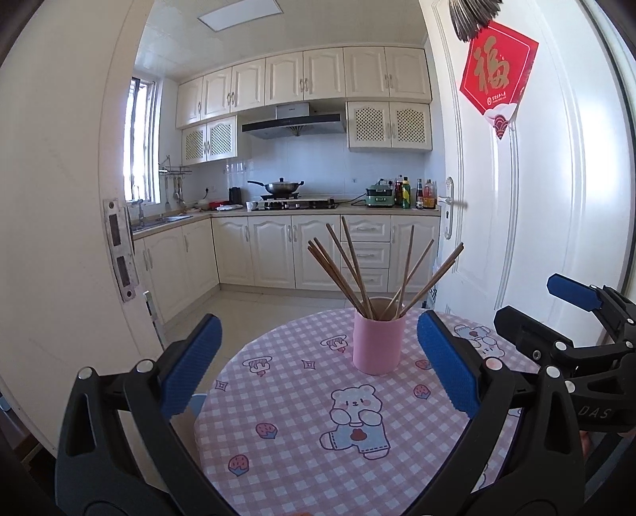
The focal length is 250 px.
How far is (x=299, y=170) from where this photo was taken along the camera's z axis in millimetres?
2420

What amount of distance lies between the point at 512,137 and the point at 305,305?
1.863 metres

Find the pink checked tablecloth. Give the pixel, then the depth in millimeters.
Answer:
[302, 417], 271 millimeters

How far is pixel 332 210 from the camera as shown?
75.92 inches

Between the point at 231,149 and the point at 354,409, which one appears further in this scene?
the point at 231,149

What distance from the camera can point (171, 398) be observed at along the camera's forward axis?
63 millimetres

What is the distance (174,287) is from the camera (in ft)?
5.381

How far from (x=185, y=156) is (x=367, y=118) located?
77.20 inches

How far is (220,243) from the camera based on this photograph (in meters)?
2.184

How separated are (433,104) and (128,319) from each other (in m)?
2.288

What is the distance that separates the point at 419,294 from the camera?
0.316 metres

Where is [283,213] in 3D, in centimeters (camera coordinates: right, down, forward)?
(-30.1, -25.7, 200.4)

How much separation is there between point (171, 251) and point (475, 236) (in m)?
1.874

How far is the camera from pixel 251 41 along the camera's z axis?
4.953 ft

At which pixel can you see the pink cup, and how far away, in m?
(379, 341), 0.332 m

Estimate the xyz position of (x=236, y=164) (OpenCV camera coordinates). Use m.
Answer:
(-0.929, -0.897, 2.528)

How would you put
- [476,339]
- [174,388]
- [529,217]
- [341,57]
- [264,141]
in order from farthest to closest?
[264,141]
[341,57]
[529,217]
[476,339]
[174,388]

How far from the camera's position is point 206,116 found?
206.0cm

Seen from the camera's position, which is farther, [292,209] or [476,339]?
[292,209]
